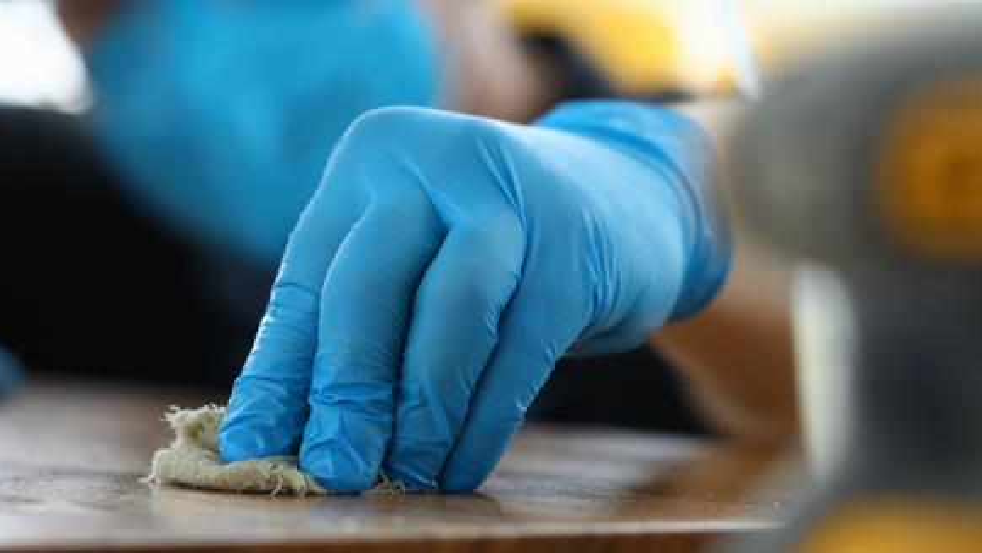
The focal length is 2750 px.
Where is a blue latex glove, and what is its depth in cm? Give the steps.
Position in the image: (472, 285)
Edges: (221, 438), (706, 138)
Apparent size = √((706 − 221)² + (438 − 138)²) = 570 px
Real size ≈ 16.0 cm
Depth = focal length × real size ÷ apparent size = 2750 × 16.0 ÷ 570 = 77.2 cm
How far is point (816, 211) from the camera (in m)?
0.457
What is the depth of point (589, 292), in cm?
78.6
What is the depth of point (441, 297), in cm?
75.0
